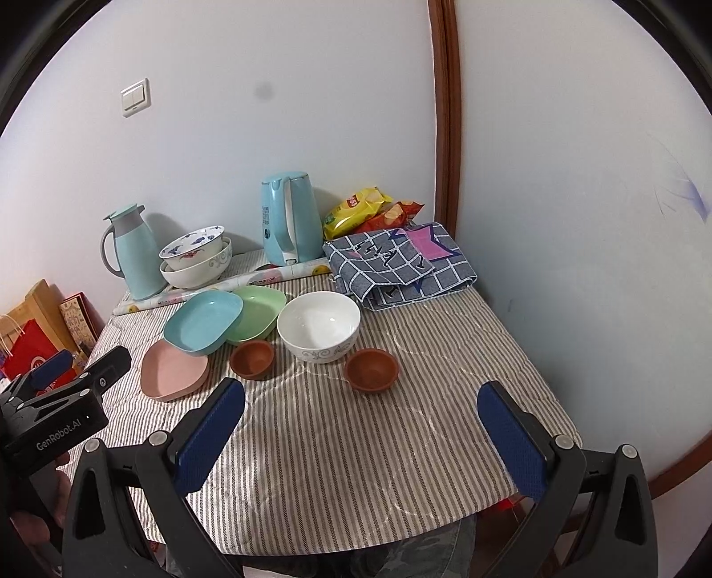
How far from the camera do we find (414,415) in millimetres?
330

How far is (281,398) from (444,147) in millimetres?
713

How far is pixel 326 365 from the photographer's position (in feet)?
1.325

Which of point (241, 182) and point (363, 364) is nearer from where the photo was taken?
point (363, 364)

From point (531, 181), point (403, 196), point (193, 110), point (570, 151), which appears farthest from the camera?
point (403, 196)

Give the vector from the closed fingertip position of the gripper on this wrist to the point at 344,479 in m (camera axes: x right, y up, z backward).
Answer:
(-0.021, -0.168, -0.139)

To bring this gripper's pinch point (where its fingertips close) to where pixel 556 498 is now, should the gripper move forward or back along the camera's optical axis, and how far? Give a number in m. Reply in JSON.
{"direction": "back", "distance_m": 0.087}

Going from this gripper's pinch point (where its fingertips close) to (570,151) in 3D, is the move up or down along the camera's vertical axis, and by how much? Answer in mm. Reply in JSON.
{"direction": "up", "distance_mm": 286}

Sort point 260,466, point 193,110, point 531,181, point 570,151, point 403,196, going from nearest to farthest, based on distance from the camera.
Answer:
point 260,466
point 570,151
point 531,181
point 193,110
point 403,196

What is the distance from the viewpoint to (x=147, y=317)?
508mm

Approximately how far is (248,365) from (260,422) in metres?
0.105

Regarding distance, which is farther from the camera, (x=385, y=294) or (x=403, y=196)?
(x=403, y=196)

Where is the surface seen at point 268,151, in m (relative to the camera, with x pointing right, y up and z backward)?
(-0.237, 0.381, -0.587)

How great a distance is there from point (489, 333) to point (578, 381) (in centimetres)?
21.5

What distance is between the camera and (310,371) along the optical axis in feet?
1.294

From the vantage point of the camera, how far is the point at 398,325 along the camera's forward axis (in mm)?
464

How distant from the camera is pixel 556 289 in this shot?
1.396ft

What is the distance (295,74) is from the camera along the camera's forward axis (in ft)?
1.580

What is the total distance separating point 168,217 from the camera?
59.7 cm

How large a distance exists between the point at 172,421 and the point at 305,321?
27.5cm

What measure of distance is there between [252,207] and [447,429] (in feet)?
2.213

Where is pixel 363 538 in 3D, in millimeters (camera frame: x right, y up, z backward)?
(2, -251, -212)

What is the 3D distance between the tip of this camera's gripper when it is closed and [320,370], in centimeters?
28.2

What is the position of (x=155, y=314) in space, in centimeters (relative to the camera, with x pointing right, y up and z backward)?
(-49.1, -2.8, -51.6)

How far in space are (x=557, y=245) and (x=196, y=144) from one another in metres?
0.842

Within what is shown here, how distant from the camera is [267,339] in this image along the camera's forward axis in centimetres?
44.7

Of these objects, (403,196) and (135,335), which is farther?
(403,196)
